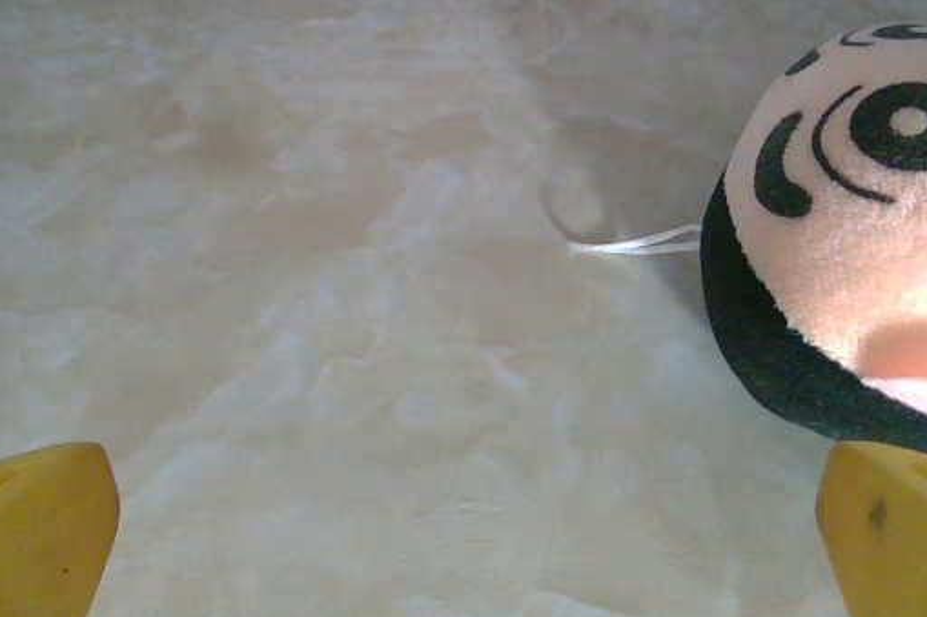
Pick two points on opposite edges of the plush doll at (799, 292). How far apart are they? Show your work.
True size ≈ 8.8 cm
Endpoints: (799, 59), (799, 424)
Size in the image = 424 − 59 = 365 px
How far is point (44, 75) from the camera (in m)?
0.312
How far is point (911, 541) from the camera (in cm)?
7.7
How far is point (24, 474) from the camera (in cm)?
8.0
